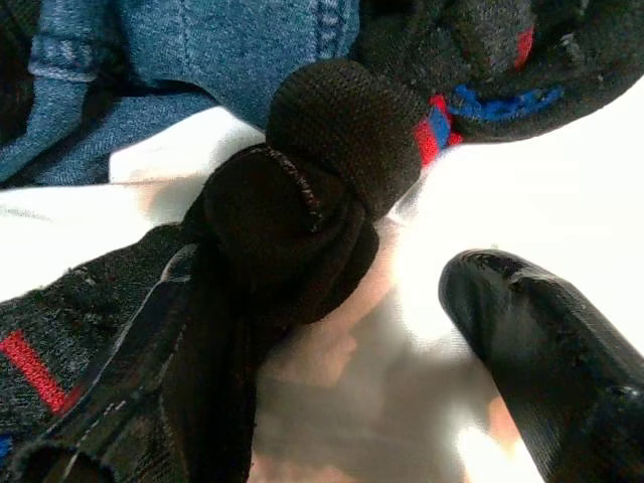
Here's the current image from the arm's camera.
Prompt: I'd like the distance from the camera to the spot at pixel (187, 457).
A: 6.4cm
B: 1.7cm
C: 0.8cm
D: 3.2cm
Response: A

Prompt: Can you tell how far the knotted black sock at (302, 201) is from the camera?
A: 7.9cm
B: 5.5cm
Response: A

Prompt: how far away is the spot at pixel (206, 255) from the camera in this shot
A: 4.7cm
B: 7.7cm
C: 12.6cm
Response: B

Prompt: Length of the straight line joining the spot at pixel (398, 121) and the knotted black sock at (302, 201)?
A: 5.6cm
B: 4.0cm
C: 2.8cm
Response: C

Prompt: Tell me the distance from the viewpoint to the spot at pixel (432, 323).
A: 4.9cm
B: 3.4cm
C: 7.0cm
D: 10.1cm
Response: D

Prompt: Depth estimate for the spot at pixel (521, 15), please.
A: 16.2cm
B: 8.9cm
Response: B

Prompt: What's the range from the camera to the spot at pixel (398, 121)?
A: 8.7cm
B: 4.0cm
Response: A

